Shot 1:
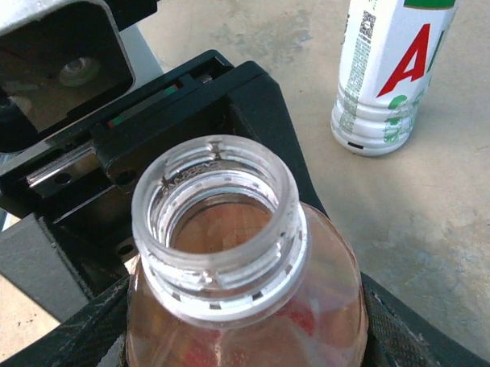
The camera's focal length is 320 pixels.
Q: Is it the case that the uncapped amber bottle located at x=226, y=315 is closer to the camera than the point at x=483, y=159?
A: yep
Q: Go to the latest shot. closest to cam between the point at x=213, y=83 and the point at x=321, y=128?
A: The point at x=213, y=83, it seems.
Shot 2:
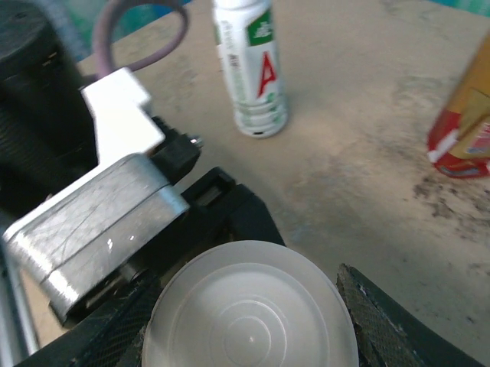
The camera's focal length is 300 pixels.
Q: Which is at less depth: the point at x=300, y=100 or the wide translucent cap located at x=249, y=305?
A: That would be the wide translucent cap located at x=249, y=305.
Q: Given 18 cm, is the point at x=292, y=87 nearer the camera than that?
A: nope
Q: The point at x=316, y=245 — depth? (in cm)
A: Approximately 29.3 cm.
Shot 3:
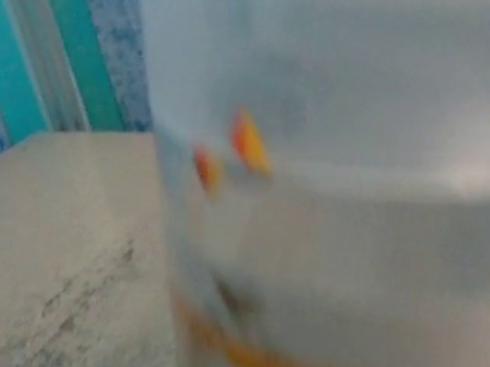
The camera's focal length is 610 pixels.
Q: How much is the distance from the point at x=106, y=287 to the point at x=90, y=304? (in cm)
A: Somewhere around 1.9 cm.
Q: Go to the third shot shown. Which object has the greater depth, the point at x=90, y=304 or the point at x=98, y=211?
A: The point at x=98, y=211 is the more distant one.
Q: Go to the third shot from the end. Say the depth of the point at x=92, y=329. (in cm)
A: The depth is 6.5 cm.
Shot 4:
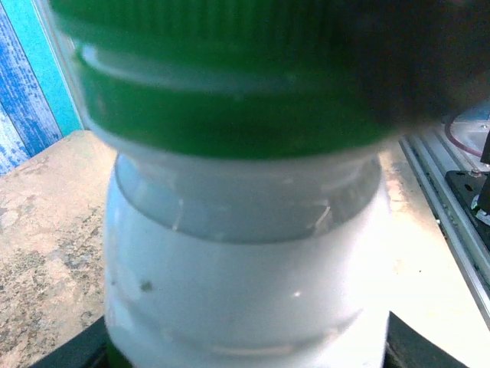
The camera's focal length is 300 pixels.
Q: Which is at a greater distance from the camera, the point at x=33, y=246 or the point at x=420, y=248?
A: the point at x=33, y=246
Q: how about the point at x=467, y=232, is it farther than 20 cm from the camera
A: yep
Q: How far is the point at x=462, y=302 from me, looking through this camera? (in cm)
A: It's roughly 26.7 cm from the lens.
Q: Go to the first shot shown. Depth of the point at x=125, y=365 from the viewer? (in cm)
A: Roughly 8.0 cm.
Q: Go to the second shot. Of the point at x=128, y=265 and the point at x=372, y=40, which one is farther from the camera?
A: I think the point at x=372, y=40.
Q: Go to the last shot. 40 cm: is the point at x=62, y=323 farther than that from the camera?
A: nope
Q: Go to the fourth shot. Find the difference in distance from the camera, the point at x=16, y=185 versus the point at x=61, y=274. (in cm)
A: 17.6 cm behind.
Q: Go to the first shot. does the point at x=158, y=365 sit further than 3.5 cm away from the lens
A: yep
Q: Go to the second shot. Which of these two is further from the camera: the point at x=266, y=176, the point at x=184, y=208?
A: Farther: the point at x=266, y=176
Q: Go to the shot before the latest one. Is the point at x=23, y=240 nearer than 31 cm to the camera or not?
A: nope
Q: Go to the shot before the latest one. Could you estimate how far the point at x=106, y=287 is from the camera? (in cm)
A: The point at x=106, y=287 sits about 45.1 cm away.
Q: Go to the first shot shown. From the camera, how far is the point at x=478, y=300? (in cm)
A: It's about 20.0 cm away.
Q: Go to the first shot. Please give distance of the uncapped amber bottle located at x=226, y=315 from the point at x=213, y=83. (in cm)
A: Roughly 8.4 cm in a straight line.
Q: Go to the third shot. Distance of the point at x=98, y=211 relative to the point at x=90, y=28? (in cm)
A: Best guess: 30.5 cm.
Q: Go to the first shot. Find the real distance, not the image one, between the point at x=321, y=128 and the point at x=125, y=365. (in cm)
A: Just about 26.0 cm.
